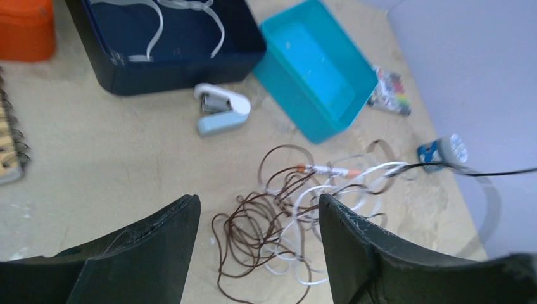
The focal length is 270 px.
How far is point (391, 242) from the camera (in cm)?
8.2
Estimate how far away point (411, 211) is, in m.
0.499
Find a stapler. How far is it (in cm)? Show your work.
Location: (226, 104)
Edges: (201, 109), (250, 105)
Size in the image = √((250 - 201)² + (109 - 105)²) = 49 px
Real size ≈ 5.7 cm
Distance = focal length × real size / size in the image = 270 × 5.7 / 49 = 31.4 cm
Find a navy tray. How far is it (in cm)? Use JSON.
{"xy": [116, 28], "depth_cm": 29.4}
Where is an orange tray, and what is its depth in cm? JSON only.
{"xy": [26, 15], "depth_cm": 20.1}
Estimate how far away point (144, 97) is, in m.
0.288
